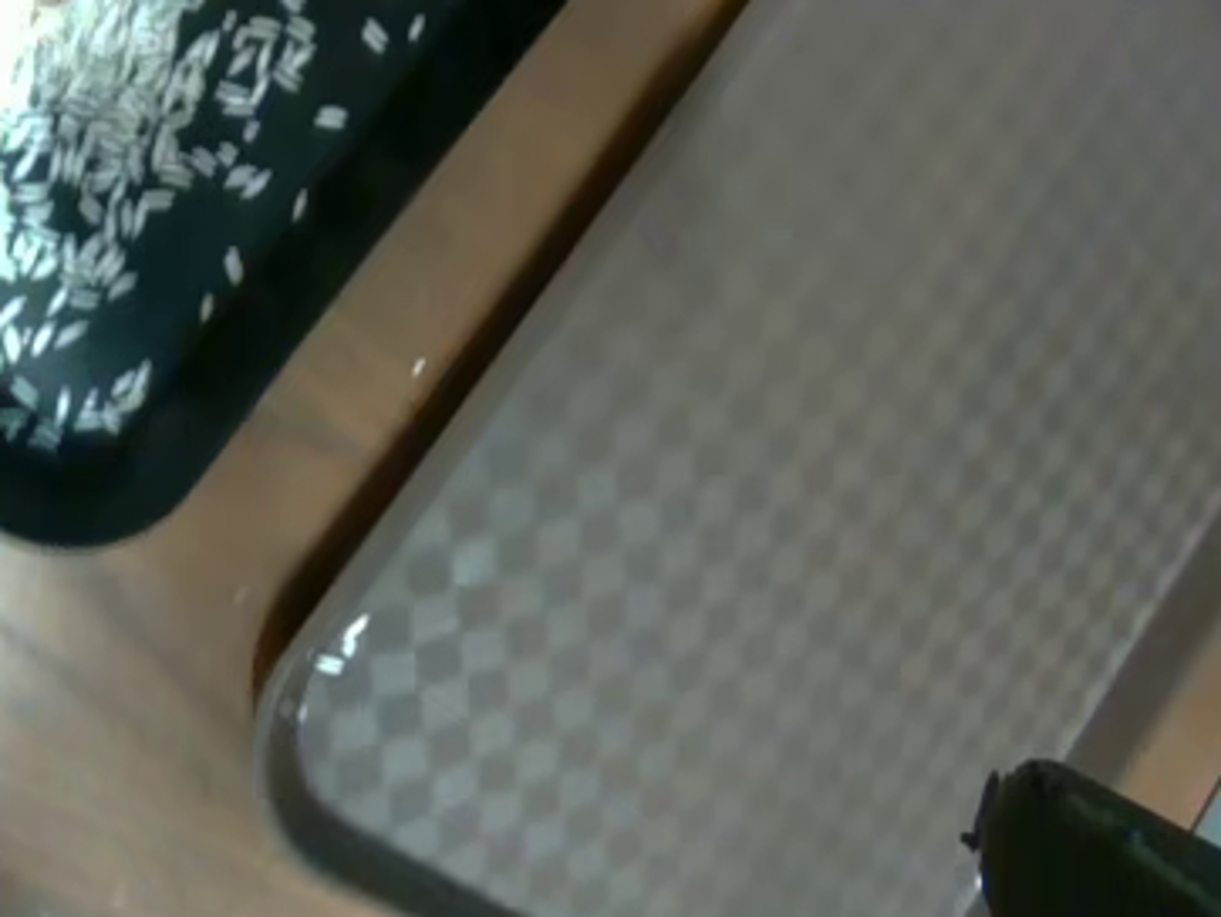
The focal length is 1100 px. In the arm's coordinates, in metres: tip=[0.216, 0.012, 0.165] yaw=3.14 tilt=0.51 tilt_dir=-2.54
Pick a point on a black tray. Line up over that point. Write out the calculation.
Black tray: pixel (75, 490)
Spot straight below the gripper: (188, 494)
Gap right in the picture ≈ -0.019 m
Gap up in the picture ≈ -0.005 m
Picture right, in the arm's axes = (cos(yaw), sin(yaw)) = (cos(3.14), sin(3.14)) = (-1.000, 0.002)
Picture up, in the arm's axes = (-sin(yaw), cos(yaw)) = (-0.002, -1.000)
Move = gap right · picture right + gap up · picture up = -0.019 · (-1.000, 0.002) + (-0.005) · (-0.002, -1.000) = (0.019, 0.005) m
New position = tip + move = (0.216, 0.012) + (0.019, 0.005) = (0.235, 0.017) m
Length of the move = √(0.019² + 0.005²) = 0.01965 m
Lined up before the move (within 0.02 m)? 0.01965 < 0.02, so yes
